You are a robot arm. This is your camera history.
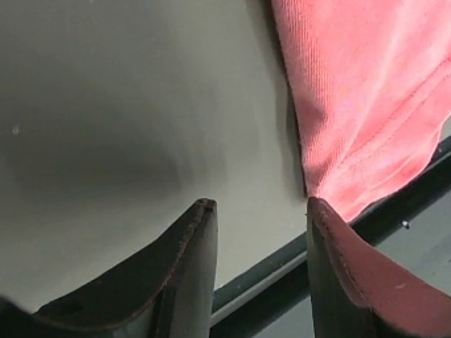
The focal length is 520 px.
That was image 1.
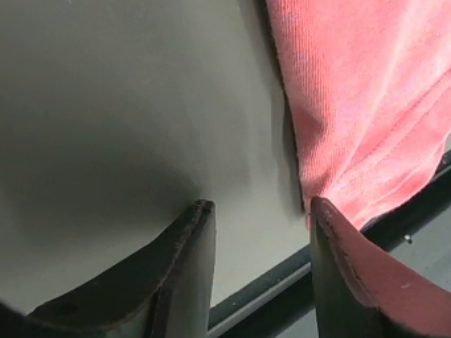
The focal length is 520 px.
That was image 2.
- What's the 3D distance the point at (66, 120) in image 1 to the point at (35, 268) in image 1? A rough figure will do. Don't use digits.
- Four centimetres.
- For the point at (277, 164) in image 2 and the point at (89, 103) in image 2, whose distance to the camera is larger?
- The point at (277, 164) in image 2.
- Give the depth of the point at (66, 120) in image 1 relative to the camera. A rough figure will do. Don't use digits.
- Twelve centimetres.
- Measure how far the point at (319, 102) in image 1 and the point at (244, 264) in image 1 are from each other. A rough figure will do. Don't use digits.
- Seven centimetres.
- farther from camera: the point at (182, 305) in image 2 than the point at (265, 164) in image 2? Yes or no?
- No.
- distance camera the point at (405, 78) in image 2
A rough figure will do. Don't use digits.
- Seventeen centimetres.
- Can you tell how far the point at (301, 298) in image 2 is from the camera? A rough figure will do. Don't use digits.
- Twenty-two centimetres.
